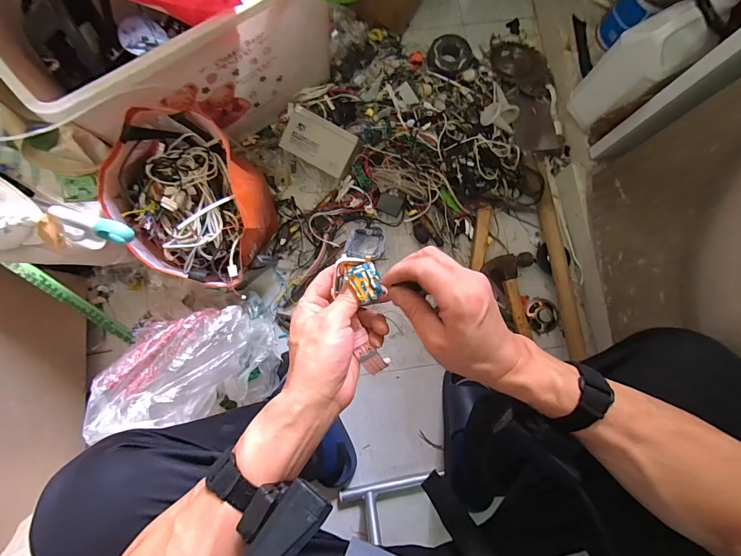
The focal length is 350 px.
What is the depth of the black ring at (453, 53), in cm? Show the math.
Endpoints: (426, 57), (474, 57)
Physical size ≈ 11.1 cm
Size in pixels = 474 - 426 = 48 px
Depth = focal length · physical size / size in pixels = 350 · 11.1 / 48 = 80.9 cm
